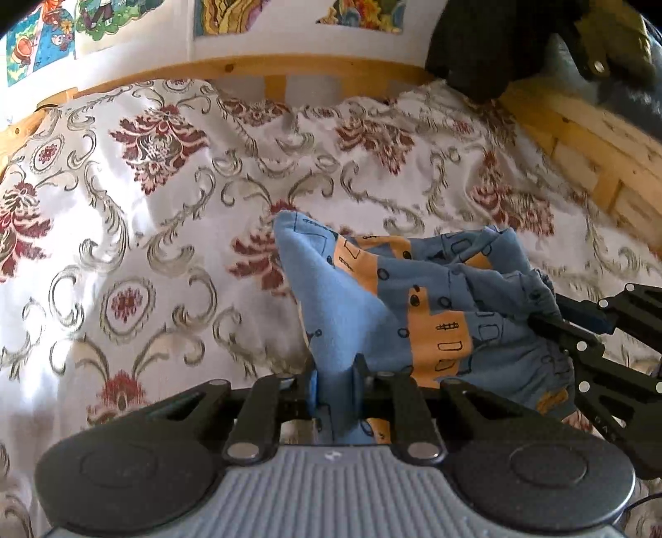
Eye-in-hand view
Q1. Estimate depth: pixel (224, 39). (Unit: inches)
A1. 20.2in.

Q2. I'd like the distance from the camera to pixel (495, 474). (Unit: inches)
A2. Pixel (495, 474) sits about 1.9in away.

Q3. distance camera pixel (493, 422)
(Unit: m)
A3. Estimated at 0.068m.

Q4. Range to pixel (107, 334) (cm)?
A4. Approximately 22.8cm.

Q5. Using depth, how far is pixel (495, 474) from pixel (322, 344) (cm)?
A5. Just about 9.9cm.

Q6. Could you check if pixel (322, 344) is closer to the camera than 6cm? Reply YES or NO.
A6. NO.

